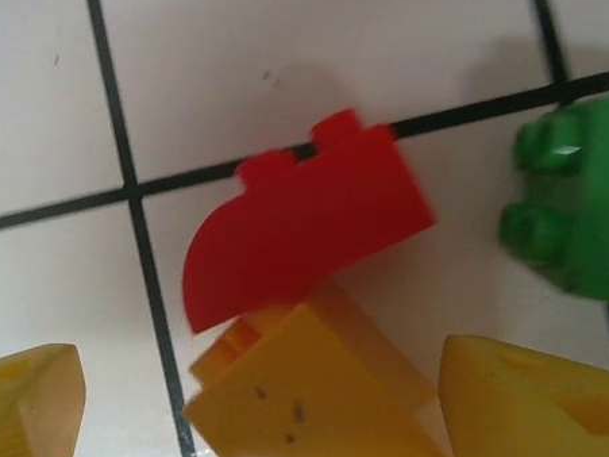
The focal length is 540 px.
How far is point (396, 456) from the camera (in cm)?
9.0
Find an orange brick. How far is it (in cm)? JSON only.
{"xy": [315, 410], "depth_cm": 9.2}
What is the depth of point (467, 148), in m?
0.115
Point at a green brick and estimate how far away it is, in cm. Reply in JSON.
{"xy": [605, 200], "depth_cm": 8.1}
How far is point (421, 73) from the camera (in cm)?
11.7
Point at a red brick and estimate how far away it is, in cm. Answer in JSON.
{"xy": [308, 227], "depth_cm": 9.3}
